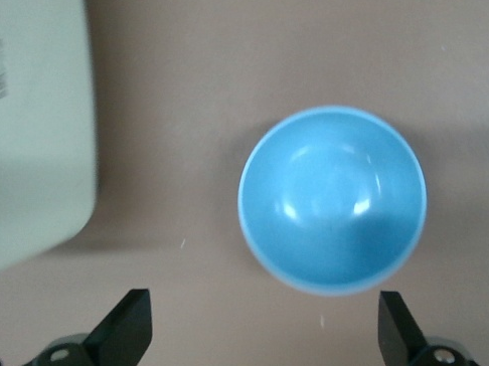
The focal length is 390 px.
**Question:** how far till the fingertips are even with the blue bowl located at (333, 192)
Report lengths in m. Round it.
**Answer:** 0.16 meters from the fingertips.

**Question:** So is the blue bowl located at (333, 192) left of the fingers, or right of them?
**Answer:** I'd say right.

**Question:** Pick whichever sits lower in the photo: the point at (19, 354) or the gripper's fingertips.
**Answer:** In the photo, the point at (19, 354) appears lower than the gripper's fingertips.

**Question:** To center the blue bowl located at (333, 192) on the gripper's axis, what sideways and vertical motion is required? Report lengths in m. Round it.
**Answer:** Move the gripper 0.05 meters right and 0.03 meters up.

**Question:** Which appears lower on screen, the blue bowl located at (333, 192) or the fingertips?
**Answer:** In the image, the fingertips appear lower than the blue bowl located at (333, 192).

